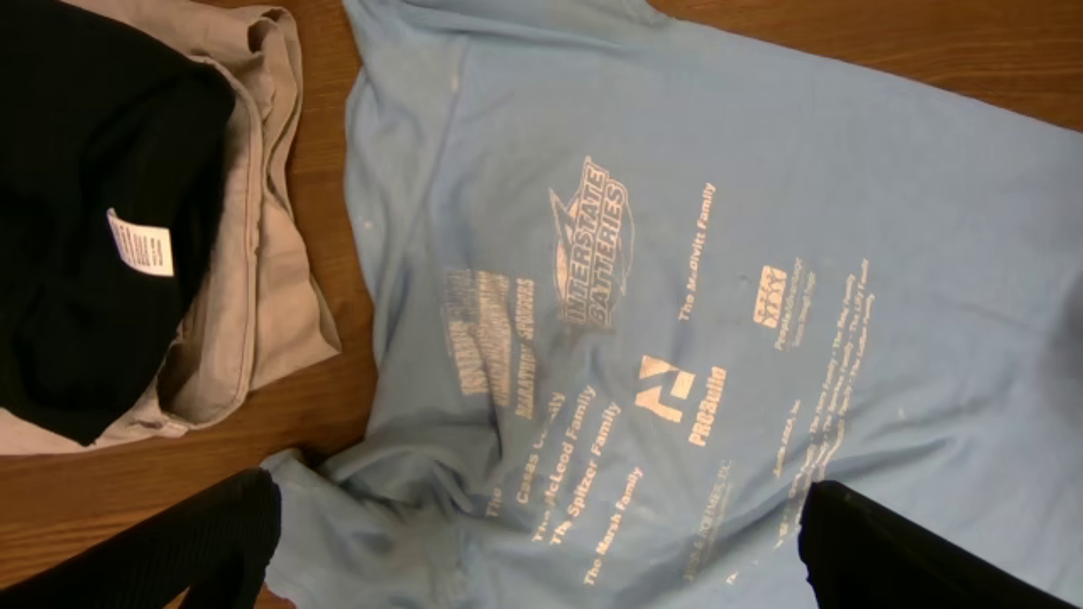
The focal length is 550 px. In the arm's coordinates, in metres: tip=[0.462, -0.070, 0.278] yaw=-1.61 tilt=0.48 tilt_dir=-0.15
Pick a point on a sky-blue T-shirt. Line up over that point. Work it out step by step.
Sky-blue T-shirt: at (720, 244)
Spot straight below the gripper: (518, 361)
Error right in the picture ≈ 0.141 m
Error up in the picture ≈ 0.084 m
Picture right, in the arm's axes = (cos(yaw), sin(yaw)) = (cos(-1.61), sin(-1.61)) = (-0.039, -0.999)
Picture up, in the arm's axes = (-sin(yaw), cos(yaw)) = (0.999, -0.039)
Move = error right × picture right + error up × picture up = 0.141 × (-0.039, -0.999) + 0.084 × (0.999, -0.039) = (0.078, -0.144) m
New position = tip + move = (0.462, -0.070) + (0.078, -0.144) = (0.540, -0.214) m
Distance to move = √(0.078² + (-0.144)²) = 0.164 m
Lined up before moving (within 0.02 m)? 0.164 ≥ 0.02, so no
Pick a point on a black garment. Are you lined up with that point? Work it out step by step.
Black garment: at (114, 109)
Spot straight below the gripper: (518, 361)
Error right in the picture ≈ -0.206 m
Error up in the picture ≈ 0.133 m
Picture right, in the arm's axes = (cos(yaw), sin(yaw)) = (cos(-1.61), sin(-1.61)) = (-0.039, -0.999)
Picture up, in the arm's axes = (-sin(yaw), cos(yaw)) = (0.999, -0.039)
Move = error right × picture right + error up × picture up = -0.206 × (-0.039, -0.999) + 0.133 × (0.999, -0.039) = (0.141, 0.201) m
New position = tip + move = (0.462, -0.070) + (0.141, 0.201) = (0.603, 0.131) m
Distance to move = √(0.141² + 0.201²) = 0.246 m
Lined up (within 0.02 m)? 0.246 ≥ 0.02, so no
